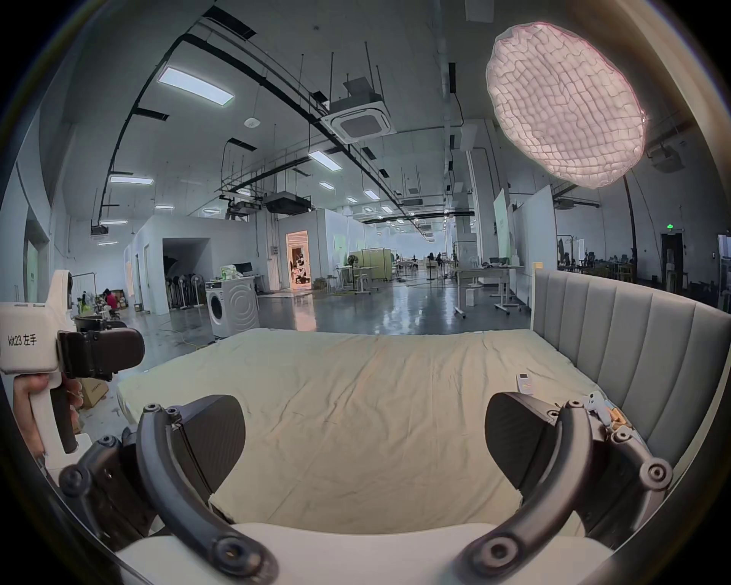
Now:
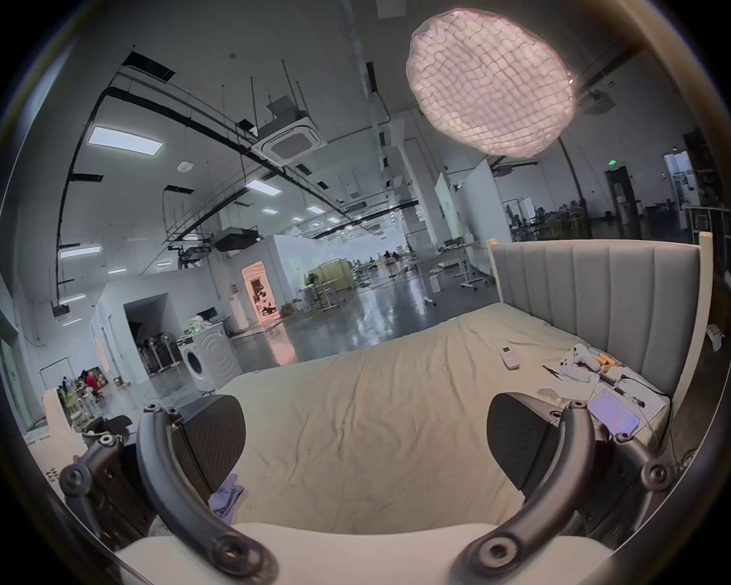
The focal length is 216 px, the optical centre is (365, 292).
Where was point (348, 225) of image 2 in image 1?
[400, 219]
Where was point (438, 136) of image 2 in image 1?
[508, 151]
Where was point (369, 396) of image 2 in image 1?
[372, 381]
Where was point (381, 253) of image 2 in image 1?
[425, 254]
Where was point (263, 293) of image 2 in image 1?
[301, 261]
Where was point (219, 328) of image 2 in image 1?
[249, 282]
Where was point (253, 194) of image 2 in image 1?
[314, 165]
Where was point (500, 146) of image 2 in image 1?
[566, 170]
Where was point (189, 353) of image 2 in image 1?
[213, 297]
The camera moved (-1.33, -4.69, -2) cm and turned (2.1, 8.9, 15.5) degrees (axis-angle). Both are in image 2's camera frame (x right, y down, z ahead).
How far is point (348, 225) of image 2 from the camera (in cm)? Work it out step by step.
In image 1: (400, 219)
Lens distortion: small
With the camera's turn undone = (400, 219) rotated by (-2.1, -8.9, -15.5) degrees = (347, 226)
Shift in x = 347 - 348 = -1 px, too small to triangulate
Depth ≈ 765.2 cm
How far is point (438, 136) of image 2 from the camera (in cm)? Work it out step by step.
In image 1: (508, 151)
Lens distortion: too large to triangulate
Depth ≈ 582.6 cm
